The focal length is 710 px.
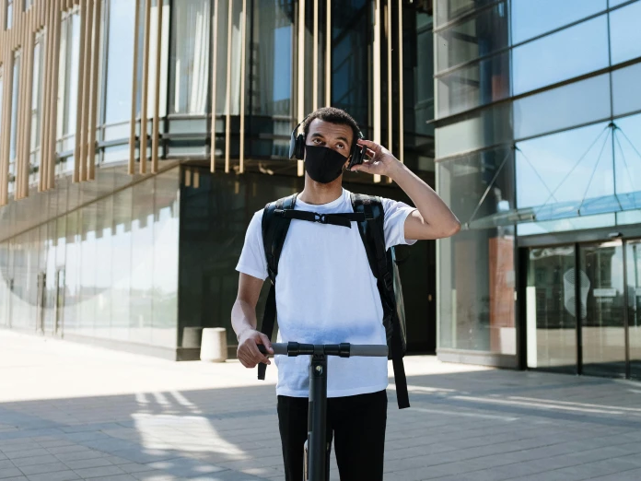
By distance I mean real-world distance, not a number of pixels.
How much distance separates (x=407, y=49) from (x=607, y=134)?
319 inches

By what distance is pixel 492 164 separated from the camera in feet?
49.1

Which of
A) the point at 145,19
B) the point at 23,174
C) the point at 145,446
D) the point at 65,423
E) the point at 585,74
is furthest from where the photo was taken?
the point at 23,174

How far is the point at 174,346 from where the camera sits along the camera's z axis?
17049 millimetres

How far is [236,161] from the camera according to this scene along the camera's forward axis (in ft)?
56.5

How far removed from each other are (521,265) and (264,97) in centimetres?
739

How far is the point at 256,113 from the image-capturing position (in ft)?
56.7

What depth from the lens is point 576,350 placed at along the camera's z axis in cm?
1347

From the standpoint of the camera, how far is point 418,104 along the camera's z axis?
1932cm

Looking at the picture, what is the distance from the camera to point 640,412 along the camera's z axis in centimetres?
898

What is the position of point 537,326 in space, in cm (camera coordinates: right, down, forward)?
(433, 172, 1418)

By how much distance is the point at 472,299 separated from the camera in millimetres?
15301

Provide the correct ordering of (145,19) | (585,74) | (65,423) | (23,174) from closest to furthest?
(65,423), (585,74), (145,19), (23,174)

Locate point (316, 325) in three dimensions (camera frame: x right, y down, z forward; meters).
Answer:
(-0.01, 0.30, 2.48)

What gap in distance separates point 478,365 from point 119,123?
10668 mm

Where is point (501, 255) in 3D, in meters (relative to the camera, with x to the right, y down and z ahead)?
(3.77, 0.32, 14.79)

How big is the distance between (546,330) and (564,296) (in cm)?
79

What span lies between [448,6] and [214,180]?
22.8 ft

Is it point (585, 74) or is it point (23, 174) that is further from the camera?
point (23, 174)

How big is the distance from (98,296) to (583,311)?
14.9 metres

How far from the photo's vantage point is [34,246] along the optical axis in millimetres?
30465

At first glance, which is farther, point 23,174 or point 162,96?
point 23,174

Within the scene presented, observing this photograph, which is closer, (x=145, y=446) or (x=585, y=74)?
(x=145, y=446)
